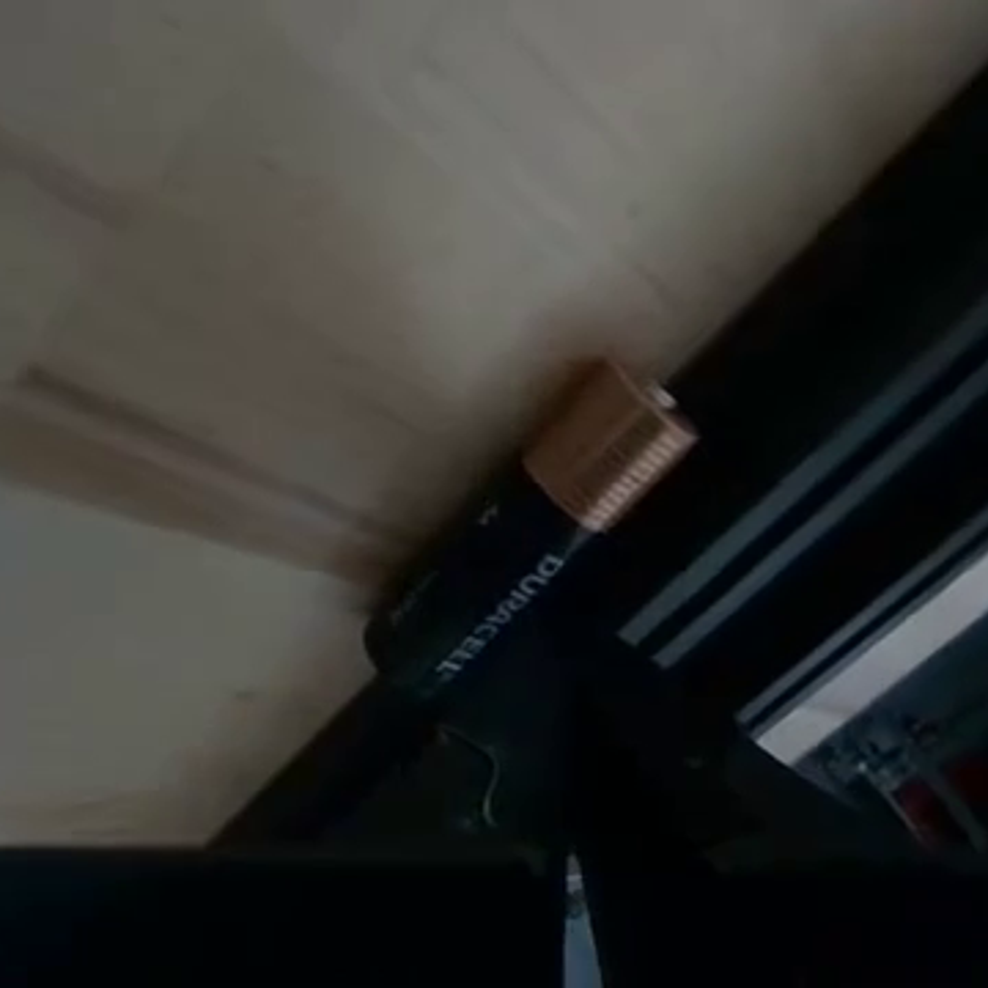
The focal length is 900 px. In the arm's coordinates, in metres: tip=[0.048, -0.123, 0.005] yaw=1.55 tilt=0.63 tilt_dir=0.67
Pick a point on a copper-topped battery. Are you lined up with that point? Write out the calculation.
Copper-topped battery: pixel (533, 561)
Going straight down, the gripper lands at: (490, 544)
Offset right in the image ≈ 0.001 m
Offset up in the image ≈ 0.008 m
Image right, in the arm's axes = (cos(yaw), sin(yaw)) = (cos(1.55), sin(1.55)) = (0.021, 1.000)
Image up, in the arm's axes = (-sin(yaw), cos(yaw)) = (-1.000, 0.021)
Move = offset right * image right + offset up * image up = 0.001 * (0.021, 1.000) + 0.008 * (-1.000, 0.021) = (-0.008, 0.001) m
New position = tip + move = (0.048, -0.123) + (-0.008, 0.001) = (0.040, -0.122) m
Length of the move = sqrt((-0.008)^2 + 0.001^2) = 0.008 m
Lined up (within 0.02 m)? 0.008 < 0.02, so yes
